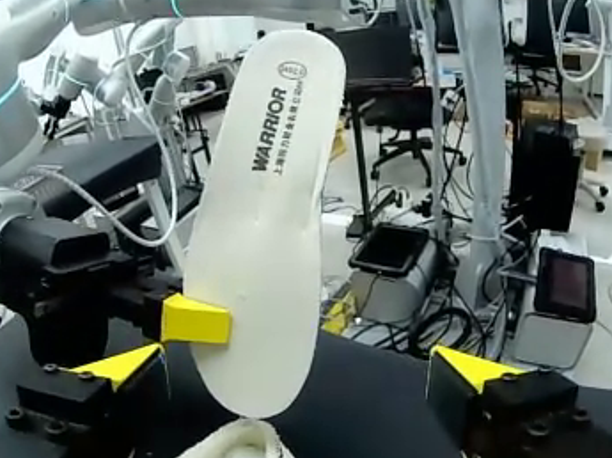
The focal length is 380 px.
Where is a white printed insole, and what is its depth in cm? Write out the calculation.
Position in the image: (254, 242)
Opposite edges: (198, 215), (319, 228)
Apparent size = sqrt((319 - 198)^2 + (228 - 215)^2) = 122 px
Actual size ≈ 7.2 cm
Depth = focal length * actual size / apparent size = 380 * 7.2 / 122 = 22.4 cm
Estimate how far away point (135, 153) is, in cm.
132.0
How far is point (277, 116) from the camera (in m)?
0.21
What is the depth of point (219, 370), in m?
0.21
